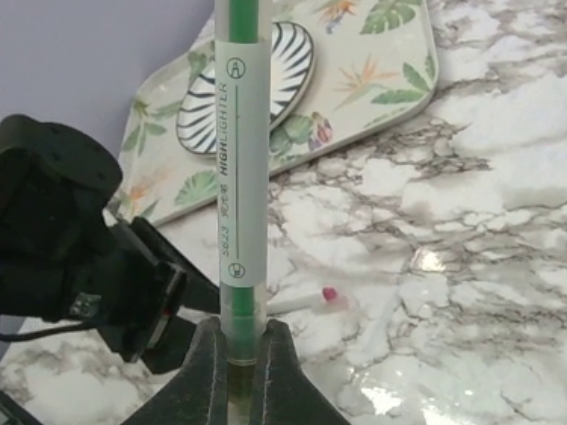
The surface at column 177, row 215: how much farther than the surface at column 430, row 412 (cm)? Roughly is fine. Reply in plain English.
With the surface at column 430, row 412 set to zero depth, the surface at column 177, row 215 sits at 29 cm.
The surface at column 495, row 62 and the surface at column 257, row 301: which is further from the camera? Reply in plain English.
Of the surface at column 495, row 62 and the surface at column 257, row 301, the one farther from the camera is the surface at column 495, row 62.
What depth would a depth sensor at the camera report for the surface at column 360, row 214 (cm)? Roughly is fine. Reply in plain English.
The surface at column 360, row 214 is at a depth of 55 cm.
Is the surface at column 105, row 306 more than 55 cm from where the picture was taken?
no
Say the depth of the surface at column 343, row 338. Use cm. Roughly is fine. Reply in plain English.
The surface at column 343, row 338 sits 49 cm from the camera.
